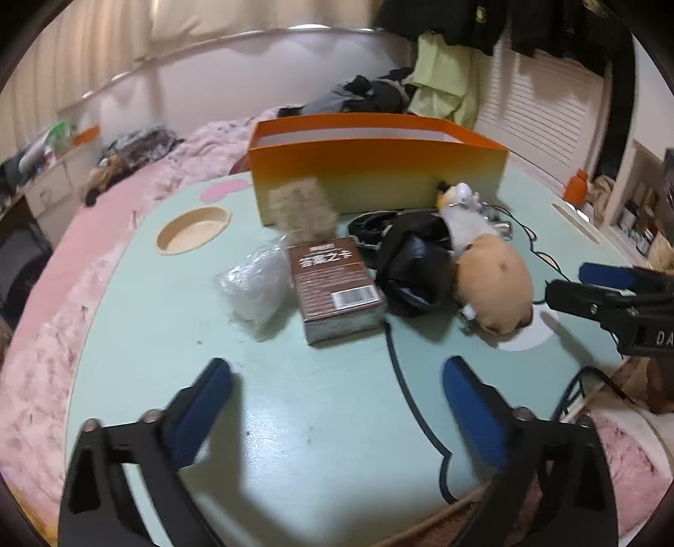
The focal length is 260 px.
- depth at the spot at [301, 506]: 7 cm.
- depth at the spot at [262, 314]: 12 cm.
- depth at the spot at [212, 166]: 54 cm.
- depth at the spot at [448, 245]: 12 cm.
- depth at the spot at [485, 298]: 11 cm.
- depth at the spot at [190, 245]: 20 cm.
